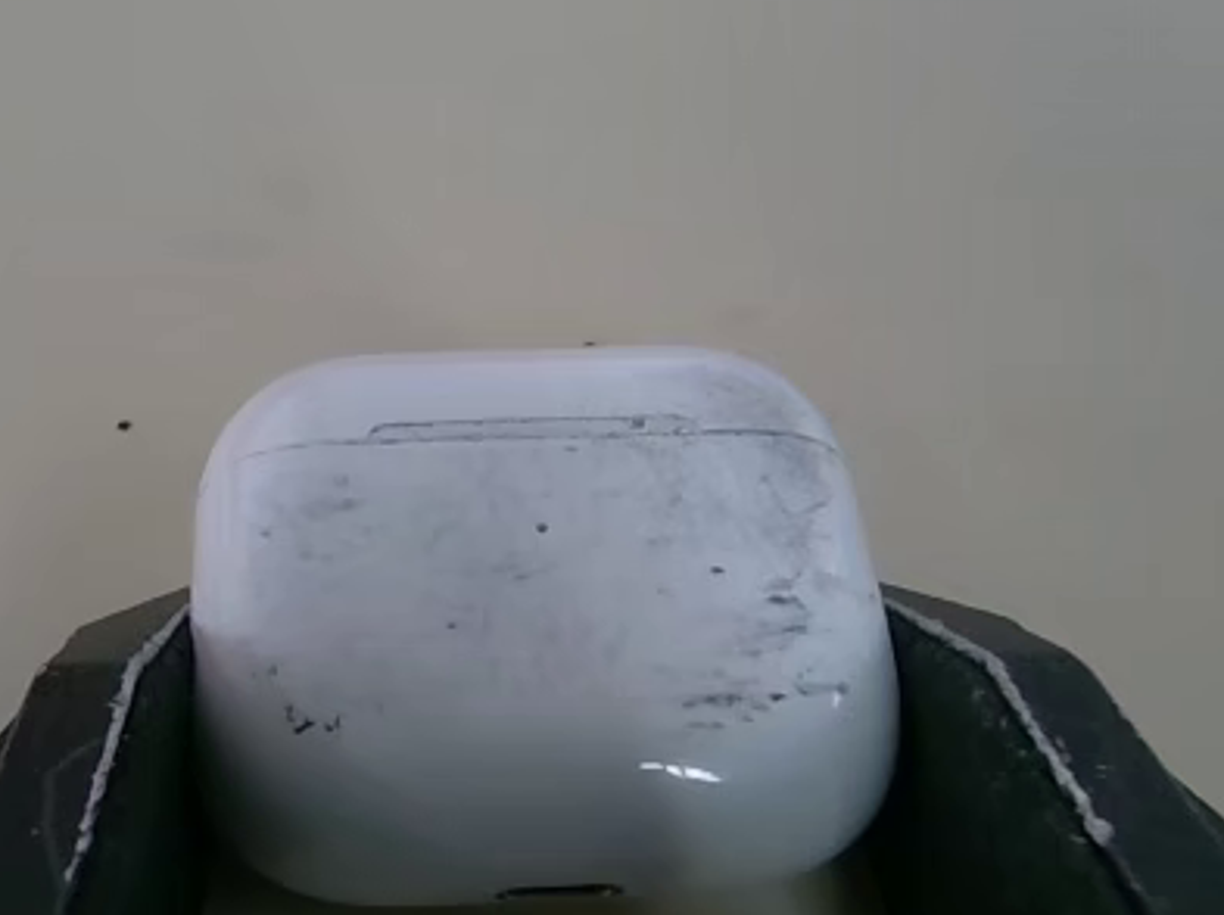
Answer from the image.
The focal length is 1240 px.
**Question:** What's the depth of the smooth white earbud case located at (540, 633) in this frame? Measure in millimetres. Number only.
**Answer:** 80

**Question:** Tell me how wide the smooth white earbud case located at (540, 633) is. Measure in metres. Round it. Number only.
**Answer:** 0.05

